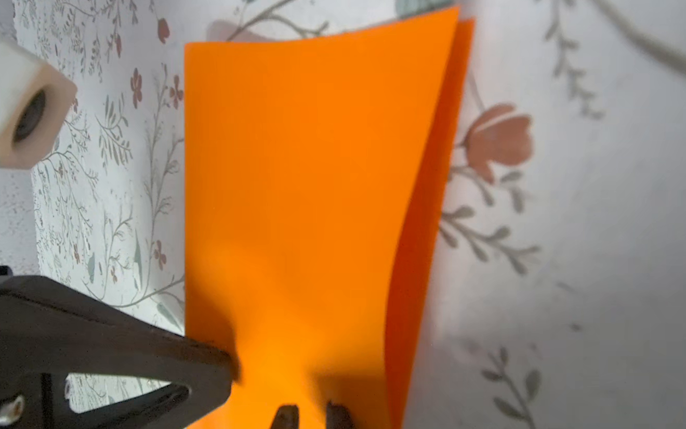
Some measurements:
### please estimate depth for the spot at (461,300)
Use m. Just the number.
0.071

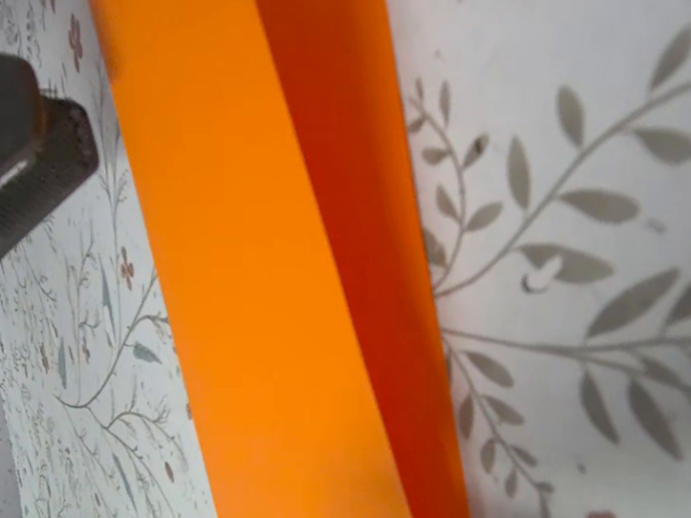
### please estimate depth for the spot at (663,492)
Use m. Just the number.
0.072

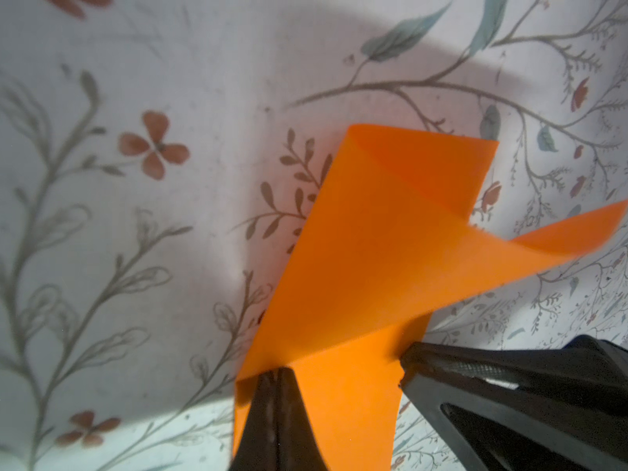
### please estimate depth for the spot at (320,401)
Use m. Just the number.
0.114

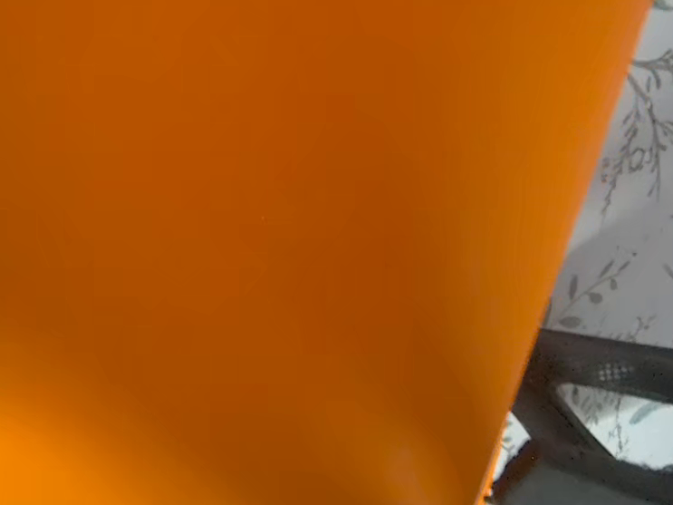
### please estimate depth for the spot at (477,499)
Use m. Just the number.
0.143

